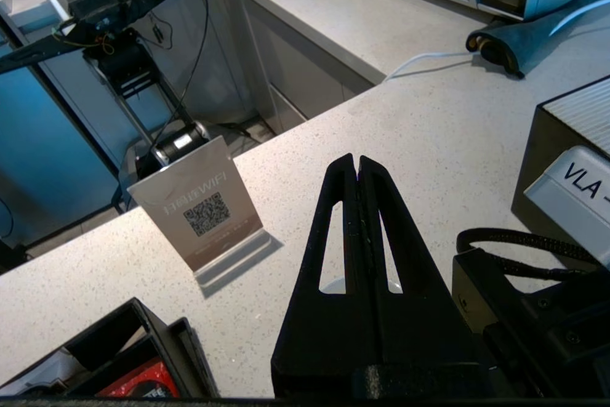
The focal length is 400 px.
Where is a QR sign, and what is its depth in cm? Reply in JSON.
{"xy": [207, 215], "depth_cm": 43.8}
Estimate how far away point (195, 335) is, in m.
0.431
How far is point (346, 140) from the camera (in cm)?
59.1
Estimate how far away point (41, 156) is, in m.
1.470
